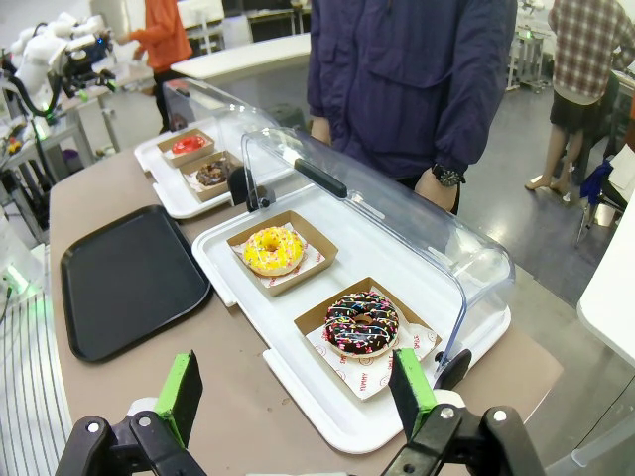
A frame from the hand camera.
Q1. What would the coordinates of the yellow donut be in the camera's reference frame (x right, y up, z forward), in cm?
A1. (-6.8, -0.8, 56.0)

